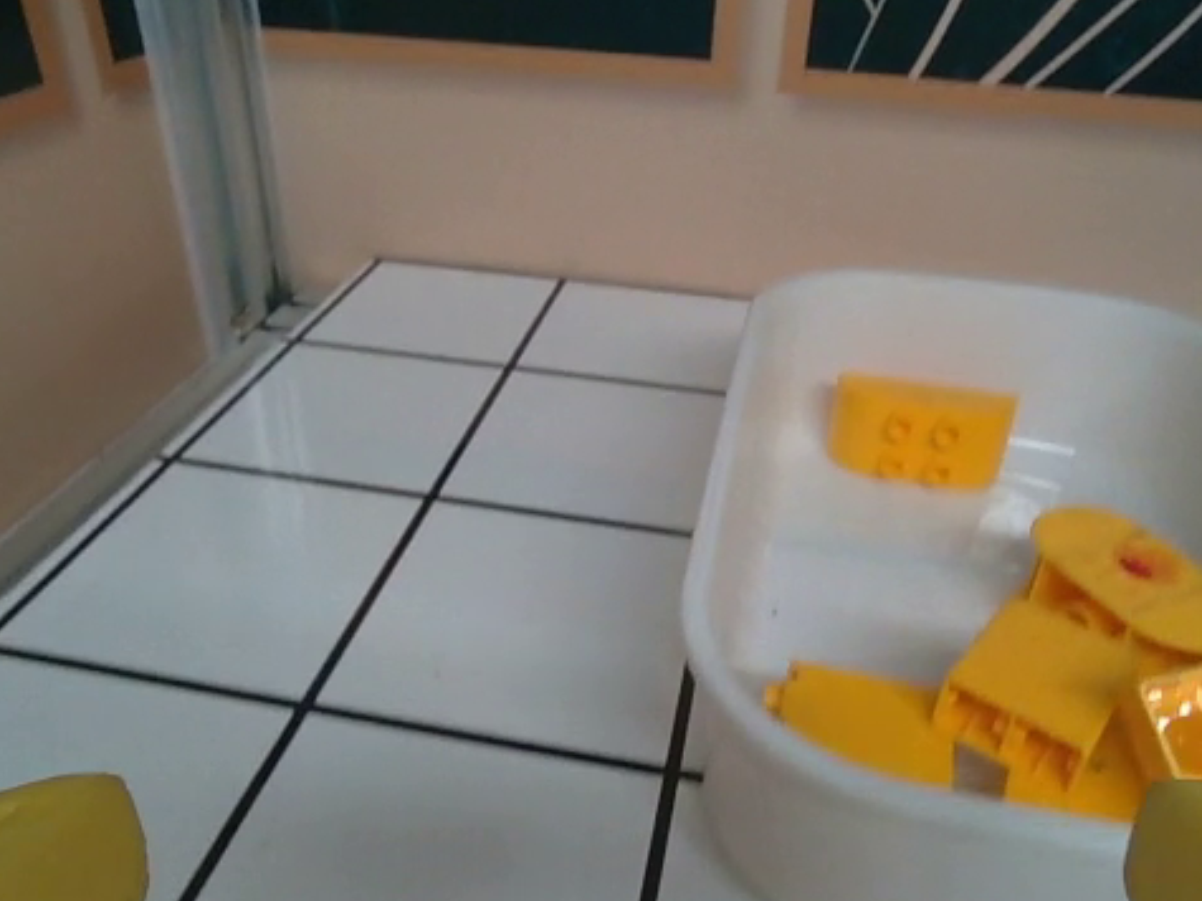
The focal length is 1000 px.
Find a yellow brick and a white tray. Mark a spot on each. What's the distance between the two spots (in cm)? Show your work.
Yellow brick: at (897, 431), depth ≈ 35.5 cm
White tray: at (1150, 418), depth ≈ 35.1 cm
Gap in the image plane ≈ 8.9 cm
Depth gap = 35.5 - 35.1 = 0.4 cm
Distance = sqrt(gap in the image plane^2 + depth gap^2) = sqrt(8.9^2 + 0.4^2) = 8.9 cm
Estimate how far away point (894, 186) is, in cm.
45.9
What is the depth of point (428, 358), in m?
0.435
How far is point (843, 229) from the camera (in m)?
0.474
